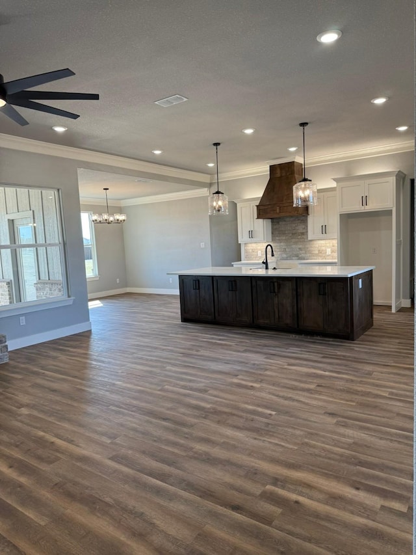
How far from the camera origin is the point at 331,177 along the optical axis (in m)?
7.33

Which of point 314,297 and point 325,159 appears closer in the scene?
point 314,297

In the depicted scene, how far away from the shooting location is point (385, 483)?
2.06 meters

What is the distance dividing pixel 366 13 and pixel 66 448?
3.60m

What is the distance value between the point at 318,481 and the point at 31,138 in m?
5.33

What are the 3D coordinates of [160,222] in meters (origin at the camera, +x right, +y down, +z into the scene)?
(-1.29, -1.51, 10.41)

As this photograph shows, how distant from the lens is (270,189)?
765cm

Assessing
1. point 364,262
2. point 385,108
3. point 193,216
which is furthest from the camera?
point 193,216

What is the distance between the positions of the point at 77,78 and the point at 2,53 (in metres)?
0.66

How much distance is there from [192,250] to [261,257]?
2.18 m

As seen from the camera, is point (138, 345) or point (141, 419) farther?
point (138, 345)

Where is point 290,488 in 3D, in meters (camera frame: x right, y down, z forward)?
(0.44, 1.14, 2.06)

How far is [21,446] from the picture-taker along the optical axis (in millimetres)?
2662

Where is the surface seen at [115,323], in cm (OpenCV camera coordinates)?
(-166, 82, 683)

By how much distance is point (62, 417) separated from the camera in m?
3.08

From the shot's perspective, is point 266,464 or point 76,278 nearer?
point 266,464

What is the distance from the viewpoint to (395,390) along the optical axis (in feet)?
10.6

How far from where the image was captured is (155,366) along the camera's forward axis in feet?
13.8

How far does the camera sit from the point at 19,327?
534cm

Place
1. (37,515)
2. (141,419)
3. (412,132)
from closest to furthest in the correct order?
(37,515), (141,419), (412,132)

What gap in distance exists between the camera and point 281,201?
7.41m

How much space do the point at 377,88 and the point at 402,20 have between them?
132 centimetres

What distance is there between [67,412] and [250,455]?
1618 millimetres
